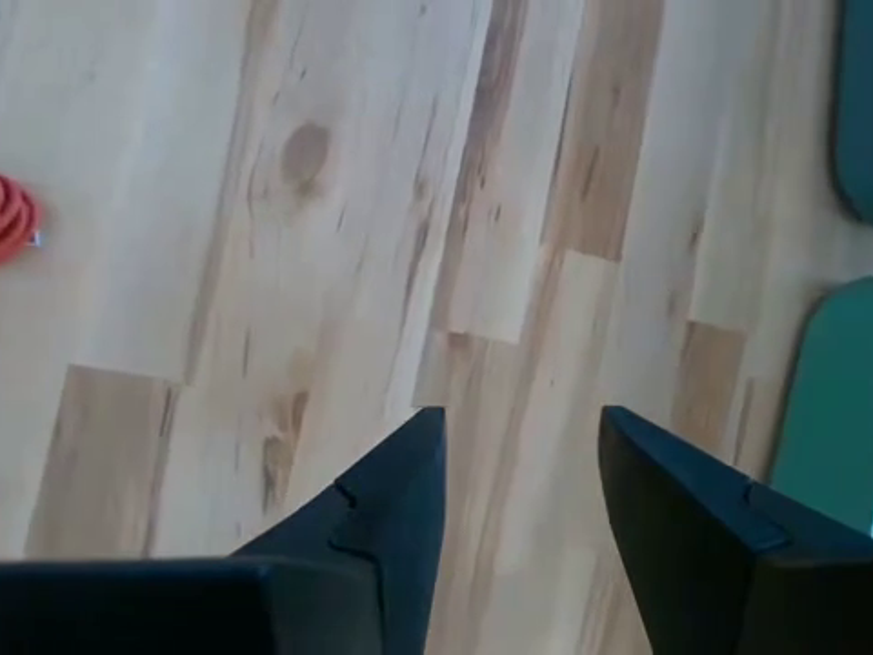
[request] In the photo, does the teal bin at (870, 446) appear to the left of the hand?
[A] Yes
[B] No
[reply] B
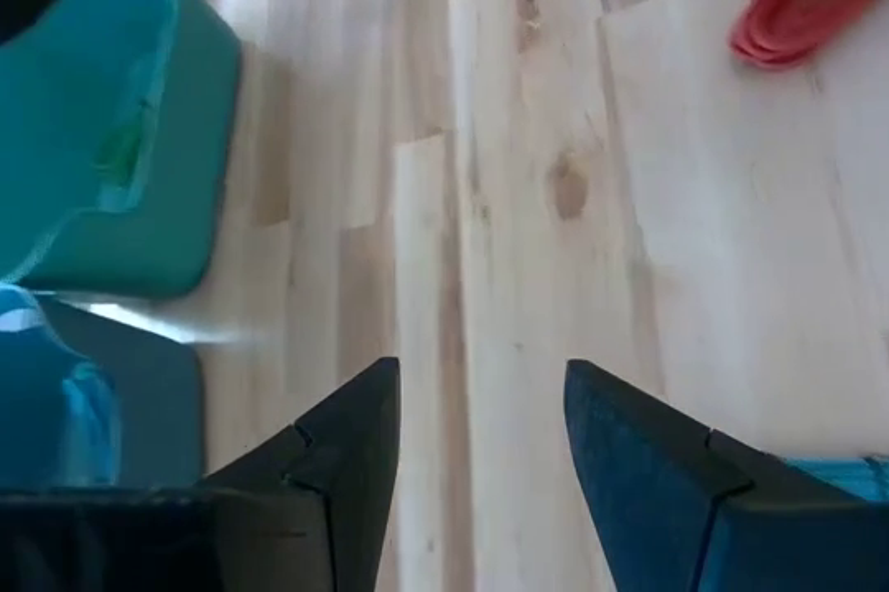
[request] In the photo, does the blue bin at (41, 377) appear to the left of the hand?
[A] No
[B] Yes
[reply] B
